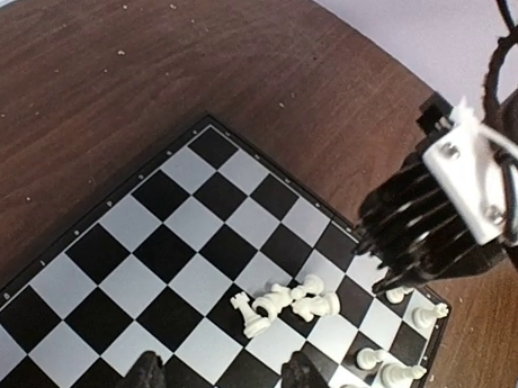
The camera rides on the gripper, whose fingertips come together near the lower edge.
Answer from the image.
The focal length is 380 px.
**Question:** How far are the fingers' ends from the black-and-grey chequered board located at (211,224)?
A) 9.1 centimetres
B) 34.0 centimetres
C) 17.6 centimetres
**Answer:** C)

**Question:** Left or right of the claw is the white pawn located at (256,324)?
A) right
B) left
**Answer:** A)

**Question:** Quick check: fingertips to the white pawn located at (256,324), along the approach axis, how far?
A) 9.9 centimetres
B) 5.6 centimetres
**Answer:** A)

